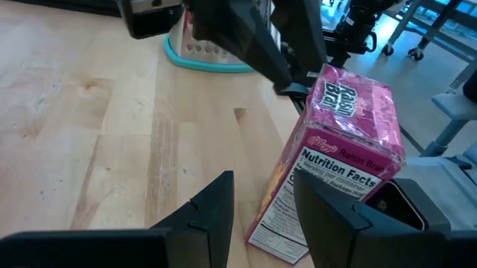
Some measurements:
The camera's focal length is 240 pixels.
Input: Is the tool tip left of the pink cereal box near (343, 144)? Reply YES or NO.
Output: YES
